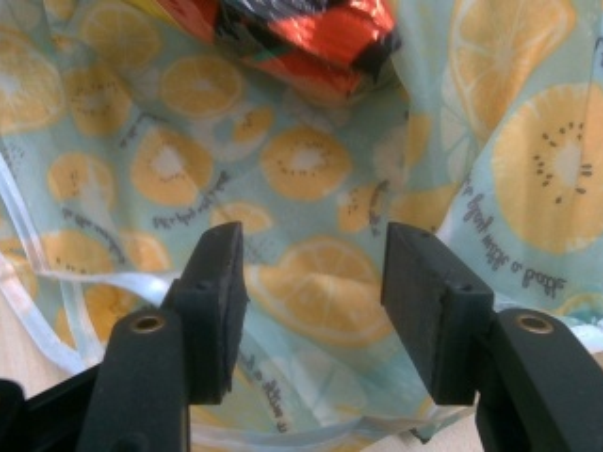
> Judging from the image, how far is the spot at [472, 296] from the spot at [193, 189]?
[1] 16 cm
[2] 31 cm
[1] 16 cm
> Judging from the image, how far is the spot at [513, 419] from the spot at [200, 106]?
[1] 41 cm
[2] 18 cm
[2] 18 cm
> Judging from the image, how far is the spot at [426, 339] from the spot at [588, 113]?
[1] 15 cm
[2] 8 cm
[2] 8 cm
> I want to know how far the spot at [588, 113] is from the camera.
[1] 11 cm
[2] 7 cm
[3] 5 cm
[1] 11 cm
